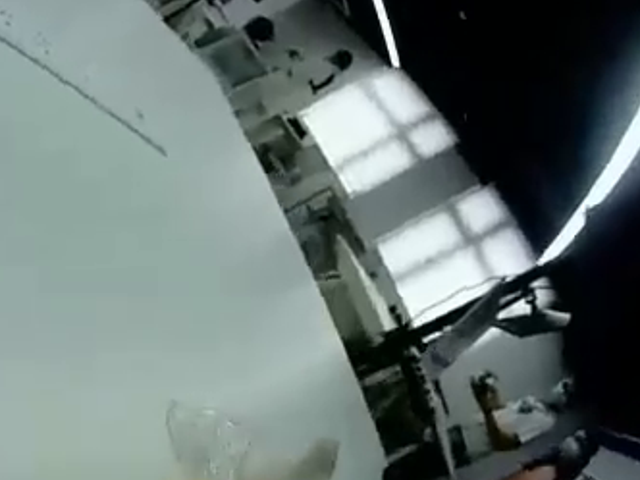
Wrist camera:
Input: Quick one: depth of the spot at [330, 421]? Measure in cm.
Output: 43.4 cm
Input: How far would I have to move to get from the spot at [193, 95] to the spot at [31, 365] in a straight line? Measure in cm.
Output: 59.8 cm
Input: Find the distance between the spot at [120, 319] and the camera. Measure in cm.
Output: 18.8 cm
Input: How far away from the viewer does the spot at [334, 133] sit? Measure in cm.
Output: 536.8 cm
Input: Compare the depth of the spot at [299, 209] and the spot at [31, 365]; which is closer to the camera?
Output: the spot at [31, 365]
